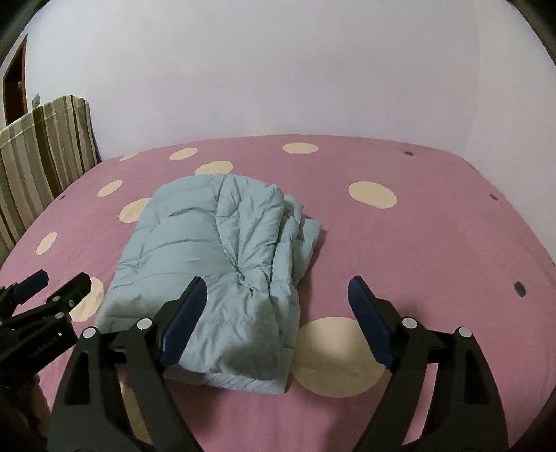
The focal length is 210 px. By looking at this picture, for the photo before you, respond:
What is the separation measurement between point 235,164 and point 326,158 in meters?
0.210

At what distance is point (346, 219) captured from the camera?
30.8 centimetres

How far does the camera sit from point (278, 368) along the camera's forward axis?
0.144m

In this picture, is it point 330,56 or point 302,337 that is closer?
point 302,337

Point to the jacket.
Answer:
(215,250)

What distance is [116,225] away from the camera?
336 mm

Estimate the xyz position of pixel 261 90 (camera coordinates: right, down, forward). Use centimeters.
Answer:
(-4.7, -41.4, 57.2)

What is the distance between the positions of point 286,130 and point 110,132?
2.442 ft

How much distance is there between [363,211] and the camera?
318 mm

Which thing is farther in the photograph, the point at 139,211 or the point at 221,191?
the point at 139,211

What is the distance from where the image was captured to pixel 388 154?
50.1cm

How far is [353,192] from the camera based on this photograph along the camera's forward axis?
359mm

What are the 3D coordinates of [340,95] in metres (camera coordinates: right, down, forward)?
(0.196, -0.402, 0.560)

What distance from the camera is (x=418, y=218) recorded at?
0.975ft

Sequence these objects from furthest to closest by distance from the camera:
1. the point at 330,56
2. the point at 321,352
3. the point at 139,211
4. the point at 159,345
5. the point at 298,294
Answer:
the point at 330,56, the point at 139,211, the point at 298,294, the point at 321,352, the point at 159,345

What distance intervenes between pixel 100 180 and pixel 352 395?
2.686 feet

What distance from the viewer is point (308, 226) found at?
10.76 inches

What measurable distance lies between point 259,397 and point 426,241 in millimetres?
292
